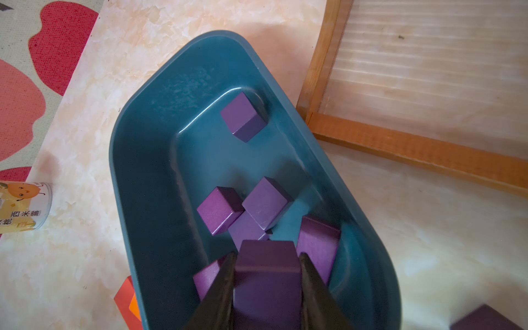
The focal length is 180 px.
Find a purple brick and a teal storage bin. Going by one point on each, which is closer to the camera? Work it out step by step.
Purple brick: at (266, 292), depth ≈ 7.0 cm
Teal storage bin: at (176, 154), depth ≈ 22.9 cm
Comparison: 7.0 < 22.9
Closer to the camera: purple brick
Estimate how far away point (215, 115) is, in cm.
22.0
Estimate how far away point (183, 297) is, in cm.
15.5
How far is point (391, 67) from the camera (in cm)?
16.8
